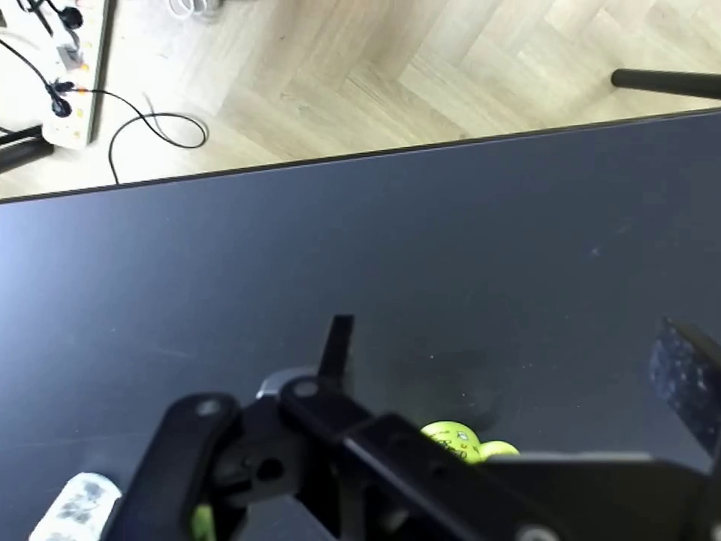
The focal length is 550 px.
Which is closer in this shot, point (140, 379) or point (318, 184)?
point (318, 184)

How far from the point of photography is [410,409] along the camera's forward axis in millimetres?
584

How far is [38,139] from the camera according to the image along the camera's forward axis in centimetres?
129.7

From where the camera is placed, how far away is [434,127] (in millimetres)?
1314

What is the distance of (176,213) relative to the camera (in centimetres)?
49.7

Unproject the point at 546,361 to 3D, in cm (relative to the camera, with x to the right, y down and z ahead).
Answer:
(19.8, 9.7, 57.2)

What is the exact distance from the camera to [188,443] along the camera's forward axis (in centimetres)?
10.0

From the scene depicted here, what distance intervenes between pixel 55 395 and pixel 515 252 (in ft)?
1.52

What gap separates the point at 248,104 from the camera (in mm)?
1274

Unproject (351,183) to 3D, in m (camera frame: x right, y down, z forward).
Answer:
(-0.007, -0.078, 0.495)

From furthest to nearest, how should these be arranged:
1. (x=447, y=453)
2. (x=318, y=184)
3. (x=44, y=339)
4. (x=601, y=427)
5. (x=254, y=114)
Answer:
(x=254, y=114) → (x=601, y=427) → (x=44, y=339) → (x=318, y=184) → (x=447, y=453)

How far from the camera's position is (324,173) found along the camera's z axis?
489 mm

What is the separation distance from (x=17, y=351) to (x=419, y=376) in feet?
1.25

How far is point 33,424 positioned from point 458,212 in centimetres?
46.1

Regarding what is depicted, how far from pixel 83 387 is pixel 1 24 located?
3.030ft

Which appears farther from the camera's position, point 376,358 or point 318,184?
point 376,358

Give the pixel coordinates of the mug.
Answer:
(451,436)

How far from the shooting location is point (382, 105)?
1.29m
